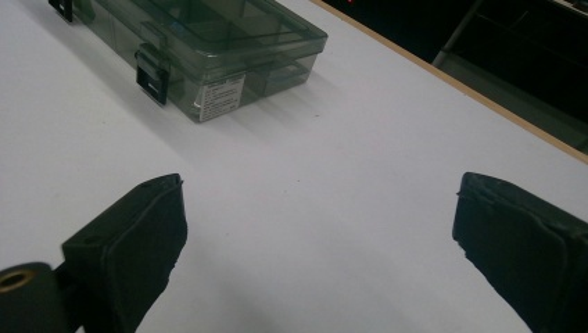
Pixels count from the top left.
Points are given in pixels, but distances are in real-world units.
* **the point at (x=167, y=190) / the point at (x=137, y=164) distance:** 4 inches.
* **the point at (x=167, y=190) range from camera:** 3 inches.
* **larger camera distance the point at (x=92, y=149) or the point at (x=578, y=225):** The point at (x=92, y=149).
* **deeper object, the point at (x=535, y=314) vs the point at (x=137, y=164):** The point at (x=137, y=164).
